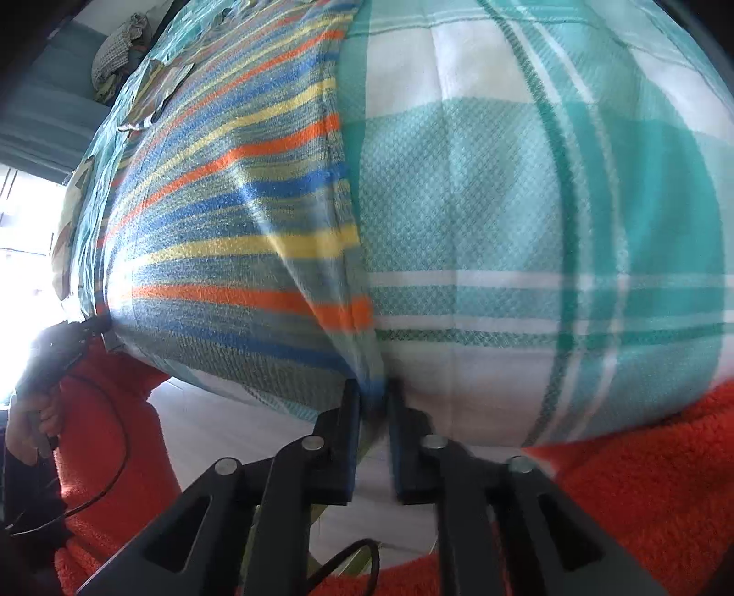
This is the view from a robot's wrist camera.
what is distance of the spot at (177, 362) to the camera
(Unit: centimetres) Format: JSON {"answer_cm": 15.7}
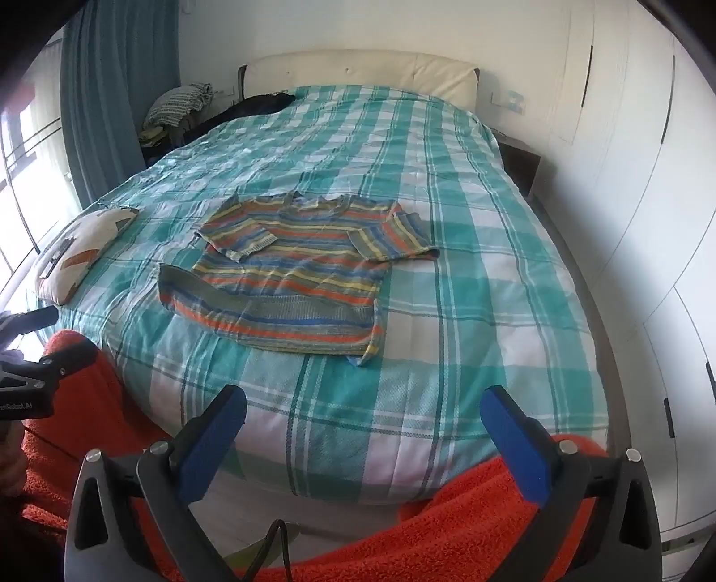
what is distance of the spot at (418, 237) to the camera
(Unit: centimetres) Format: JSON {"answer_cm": 51.6}
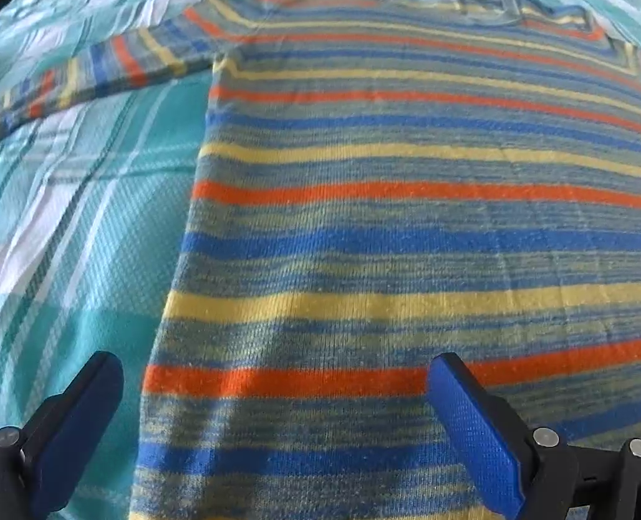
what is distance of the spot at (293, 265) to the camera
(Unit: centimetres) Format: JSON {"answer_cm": 14.5}
